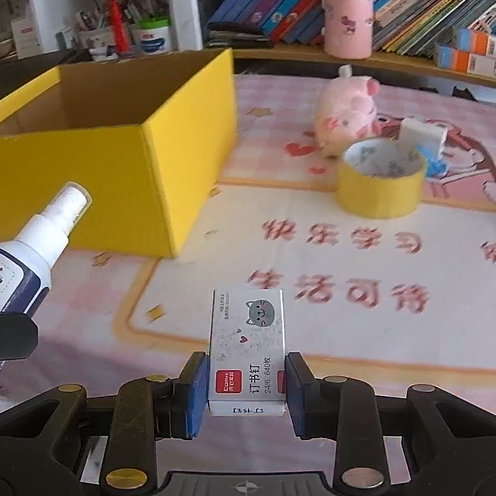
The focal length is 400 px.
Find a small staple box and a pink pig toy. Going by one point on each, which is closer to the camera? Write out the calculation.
Small staple box: pixel (248, 337), depth ≈ 14.5 cm
Pink pig toy: pixel (346, 113), depth ≈ 38.7 cm
Depths: 14.5 < 38.7
Answer: small staple box
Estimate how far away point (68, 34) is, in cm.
80.6
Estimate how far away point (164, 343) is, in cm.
25.9
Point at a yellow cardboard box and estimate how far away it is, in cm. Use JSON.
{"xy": [143, 133], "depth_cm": 24.0}
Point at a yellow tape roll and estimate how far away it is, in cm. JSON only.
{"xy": [380, 184], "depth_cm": 31.7}
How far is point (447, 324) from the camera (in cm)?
25.3
